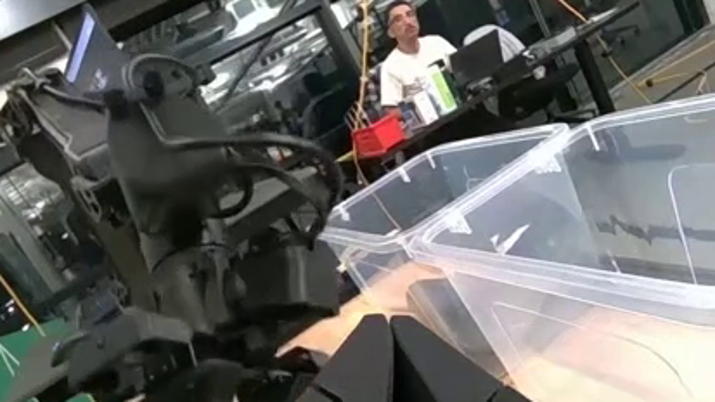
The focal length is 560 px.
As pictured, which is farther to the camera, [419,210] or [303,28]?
[303,28]

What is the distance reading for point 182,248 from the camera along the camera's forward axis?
0.342 meters

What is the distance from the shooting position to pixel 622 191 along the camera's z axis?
0.421m

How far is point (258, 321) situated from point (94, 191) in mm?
136

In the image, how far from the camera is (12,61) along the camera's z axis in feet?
10.815

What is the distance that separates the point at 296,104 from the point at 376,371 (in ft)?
12.378

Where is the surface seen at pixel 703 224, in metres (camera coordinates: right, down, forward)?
(0.232, 0.016, 0.380)

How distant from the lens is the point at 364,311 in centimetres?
72.4

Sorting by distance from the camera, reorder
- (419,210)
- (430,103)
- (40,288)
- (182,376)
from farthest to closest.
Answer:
(40,288)
(430,103)
(419,210)
(182,376)

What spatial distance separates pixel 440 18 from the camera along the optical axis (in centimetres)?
395.1

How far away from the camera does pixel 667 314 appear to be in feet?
0.625

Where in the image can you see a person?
(402, 49)

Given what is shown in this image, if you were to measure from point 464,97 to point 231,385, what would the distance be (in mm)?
2573

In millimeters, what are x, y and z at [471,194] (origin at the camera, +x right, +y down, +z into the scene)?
(81, -4, 405)

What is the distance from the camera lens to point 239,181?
12.99 inches

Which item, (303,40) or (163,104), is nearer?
(163,104)

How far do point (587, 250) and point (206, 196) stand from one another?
296 mm

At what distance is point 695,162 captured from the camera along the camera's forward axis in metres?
0.363
